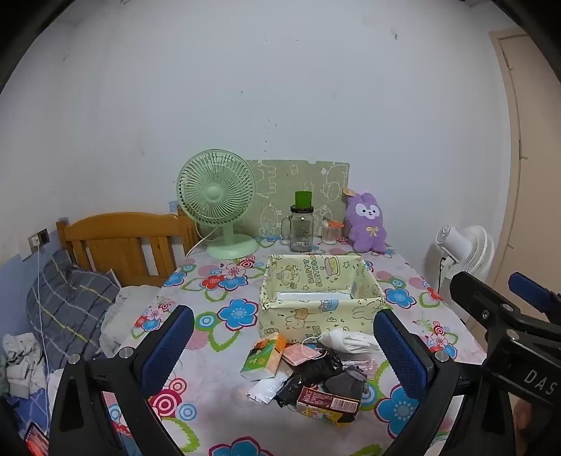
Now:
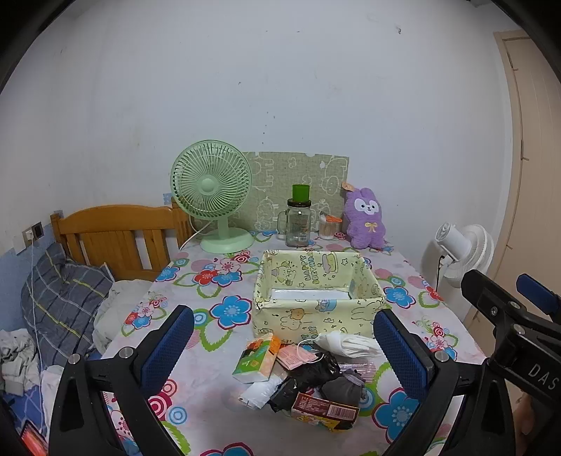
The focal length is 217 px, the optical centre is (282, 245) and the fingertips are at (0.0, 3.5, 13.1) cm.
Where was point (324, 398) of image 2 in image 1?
[327, 392]
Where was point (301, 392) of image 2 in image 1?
[305, 386]
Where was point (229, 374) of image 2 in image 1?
[236, 372]
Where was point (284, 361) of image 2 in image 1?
[289, 358]
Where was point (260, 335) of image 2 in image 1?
[266, 335]
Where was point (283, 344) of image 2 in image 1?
[288, 344]
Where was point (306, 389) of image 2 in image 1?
[311, 386]
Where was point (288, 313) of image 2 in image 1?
[292, 313]
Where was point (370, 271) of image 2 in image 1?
[371, 273]
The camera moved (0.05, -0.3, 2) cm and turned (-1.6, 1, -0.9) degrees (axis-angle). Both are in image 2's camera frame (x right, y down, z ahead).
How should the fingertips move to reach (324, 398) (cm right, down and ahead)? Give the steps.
Match in image 1: (327, 392)
Lens distortion: too large to triangulate
Estimated depth ≈ 22.5 cm
Right of the camera ≈ 5.4 cm
Down from the camera ≈ 19.8 cm
Offset = (right, down, depth) - fingertips = (5.4, 19.8, 22.5) - (0.0, 3.5, 13.1) = (5.4, 16.3, 9.4) cm
Between the fingers? no
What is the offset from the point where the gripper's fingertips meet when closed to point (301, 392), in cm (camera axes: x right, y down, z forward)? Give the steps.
Match in image 1: (305, 386)
Lens distortion: too large to triangulate
Estimated depth ≈ 21.8 cm
Right of the camera ≈ 2.2 cm
Down from the camera ≈ 17.8 cm
Offset = (right, down, depth) - fingertips = (2.2, 17.8, 21.8) - (0.0, 3.5, 13.1) = (2.2, 14.3, 8.7) cm
Between the fingers? no
